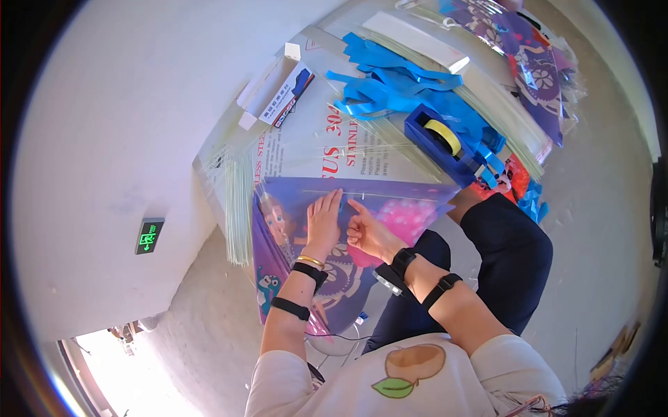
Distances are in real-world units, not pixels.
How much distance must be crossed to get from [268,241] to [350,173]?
1.057 feet

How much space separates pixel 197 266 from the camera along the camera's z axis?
1.466 metres

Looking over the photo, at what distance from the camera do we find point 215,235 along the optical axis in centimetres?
135.2

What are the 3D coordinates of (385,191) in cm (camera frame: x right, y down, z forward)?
(11.0, -4.9, 52.5)

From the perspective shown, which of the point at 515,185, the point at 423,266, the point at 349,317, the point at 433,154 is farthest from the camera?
the point at 515,185

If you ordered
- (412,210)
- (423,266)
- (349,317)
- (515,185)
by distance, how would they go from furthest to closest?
1. (515,185)
2. (349,317)
3. (412,210)
4. (423,266)

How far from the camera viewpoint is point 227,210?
699mm

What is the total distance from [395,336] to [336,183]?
41.4 cm

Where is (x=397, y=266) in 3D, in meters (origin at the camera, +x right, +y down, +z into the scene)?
(0.111, 0.110, 0.406)

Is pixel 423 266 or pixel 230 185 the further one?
pixel 230 185

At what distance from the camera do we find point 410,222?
508 mm

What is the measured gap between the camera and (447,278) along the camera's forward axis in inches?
13.06

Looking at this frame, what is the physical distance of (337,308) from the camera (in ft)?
1.891

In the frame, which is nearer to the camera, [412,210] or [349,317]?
[412,210]

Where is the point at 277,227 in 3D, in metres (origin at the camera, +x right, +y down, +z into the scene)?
(-0.189, 0.049, 0.616)

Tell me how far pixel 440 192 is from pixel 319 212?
0.299 meters

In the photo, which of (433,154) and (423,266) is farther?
(433,154)

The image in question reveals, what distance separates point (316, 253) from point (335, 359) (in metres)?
1.036

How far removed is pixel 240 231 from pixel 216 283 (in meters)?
1.109

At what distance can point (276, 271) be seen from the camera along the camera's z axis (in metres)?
0.623

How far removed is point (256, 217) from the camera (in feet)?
2.095

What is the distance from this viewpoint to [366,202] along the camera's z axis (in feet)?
1.749

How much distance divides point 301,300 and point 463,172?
17.02 inches
